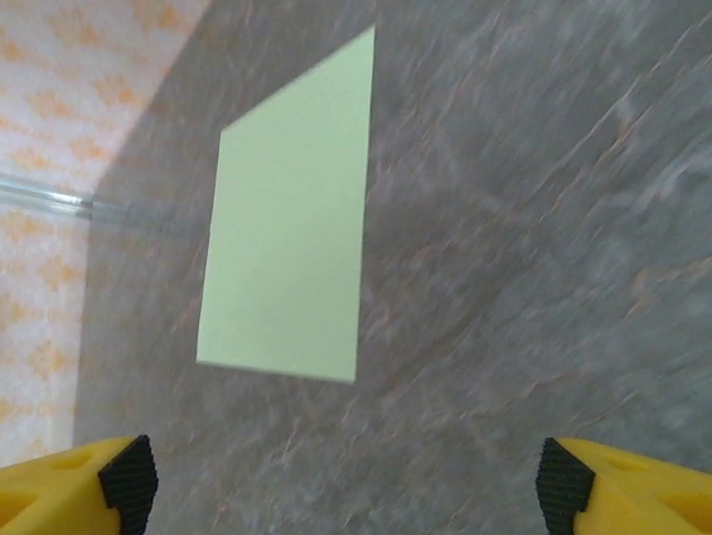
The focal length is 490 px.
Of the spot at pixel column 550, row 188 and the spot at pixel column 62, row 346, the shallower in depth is the spot at pixel column 550, row 188.
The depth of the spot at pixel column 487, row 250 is 191mm.
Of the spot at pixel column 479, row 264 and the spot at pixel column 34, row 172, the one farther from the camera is the spot at pixel column 34, row 172.
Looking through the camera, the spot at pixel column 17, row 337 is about 711mm away.
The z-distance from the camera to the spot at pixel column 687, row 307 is 138mm.
